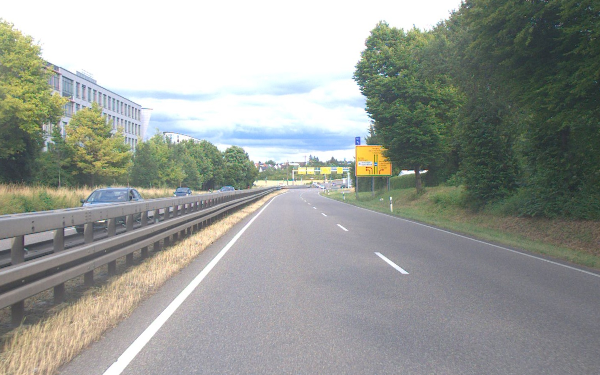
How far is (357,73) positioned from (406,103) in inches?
235

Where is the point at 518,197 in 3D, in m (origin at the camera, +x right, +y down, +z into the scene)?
(9.92, 0.43, 31.07)

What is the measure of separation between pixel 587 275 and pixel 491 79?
705 inches

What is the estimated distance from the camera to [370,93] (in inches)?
2095

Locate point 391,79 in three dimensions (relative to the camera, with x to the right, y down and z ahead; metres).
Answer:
(6.88, -7.72, 51.03)

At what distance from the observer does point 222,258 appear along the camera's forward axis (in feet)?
47.3

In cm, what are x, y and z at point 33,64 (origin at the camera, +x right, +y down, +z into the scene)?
(-1945, -857, 4952)

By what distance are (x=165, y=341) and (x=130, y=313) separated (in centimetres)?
155

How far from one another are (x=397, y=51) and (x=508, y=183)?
21.8m

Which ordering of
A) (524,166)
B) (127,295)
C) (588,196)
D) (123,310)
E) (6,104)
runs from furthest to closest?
(6,104) → (524,166) → (588,196) → (127,295) → (123,310)

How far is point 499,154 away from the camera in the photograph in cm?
3409

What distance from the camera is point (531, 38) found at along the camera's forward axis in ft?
77.2

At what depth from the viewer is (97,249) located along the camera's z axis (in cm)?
873

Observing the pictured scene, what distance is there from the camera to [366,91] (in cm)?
5748

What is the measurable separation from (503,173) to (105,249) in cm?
2777

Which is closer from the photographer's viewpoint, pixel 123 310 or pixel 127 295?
pixel 123 310

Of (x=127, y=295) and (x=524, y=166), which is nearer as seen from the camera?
(x=127, y=295)

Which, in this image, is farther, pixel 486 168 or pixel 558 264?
pixel 486 168

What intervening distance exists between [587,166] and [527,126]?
15.0 feet

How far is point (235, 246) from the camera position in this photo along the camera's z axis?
673 inches

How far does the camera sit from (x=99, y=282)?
1054 cm

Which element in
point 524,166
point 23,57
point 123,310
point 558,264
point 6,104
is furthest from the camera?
point 23,57

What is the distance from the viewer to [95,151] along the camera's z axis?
7947 centimetres
